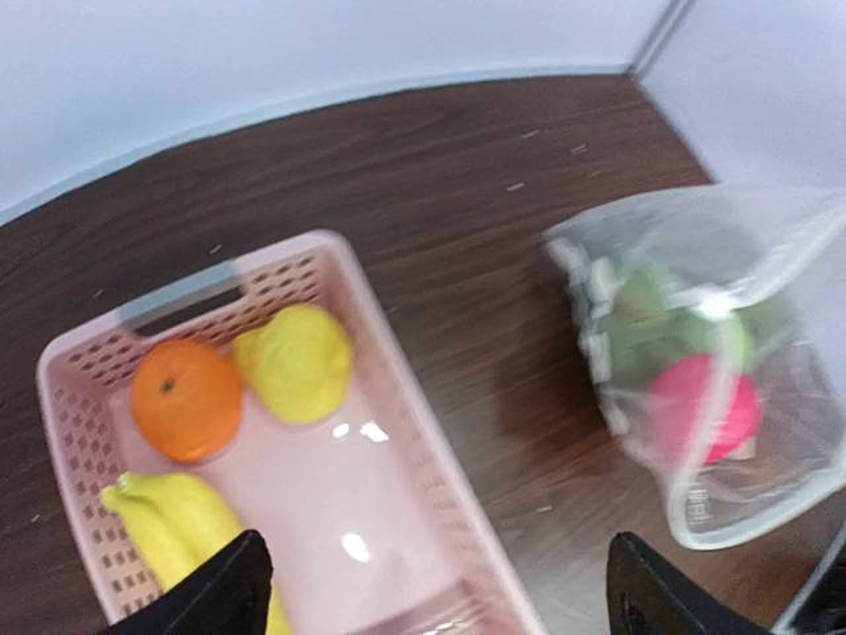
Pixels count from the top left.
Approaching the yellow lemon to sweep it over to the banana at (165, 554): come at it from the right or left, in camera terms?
right
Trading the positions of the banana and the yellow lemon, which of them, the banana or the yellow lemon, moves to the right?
the banana
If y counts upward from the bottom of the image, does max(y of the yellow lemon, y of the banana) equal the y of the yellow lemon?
yes
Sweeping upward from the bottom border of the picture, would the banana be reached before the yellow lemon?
yes
